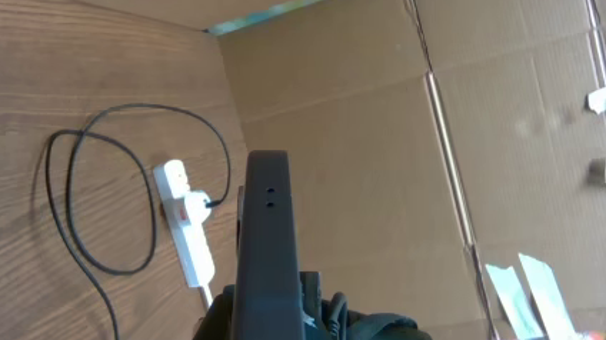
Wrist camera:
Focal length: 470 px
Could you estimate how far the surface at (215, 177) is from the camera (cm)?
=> 91.9
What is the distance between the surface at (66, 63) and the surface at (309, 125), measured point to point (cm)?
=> 58.3
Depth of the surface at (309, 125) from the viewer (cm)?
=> 106.8
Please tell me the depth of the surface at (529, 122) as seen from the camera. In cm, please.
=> 96.5
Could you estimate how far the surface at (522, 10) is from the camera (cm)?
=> 93.4
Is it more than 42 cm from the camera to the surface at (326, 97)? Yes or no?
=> yes
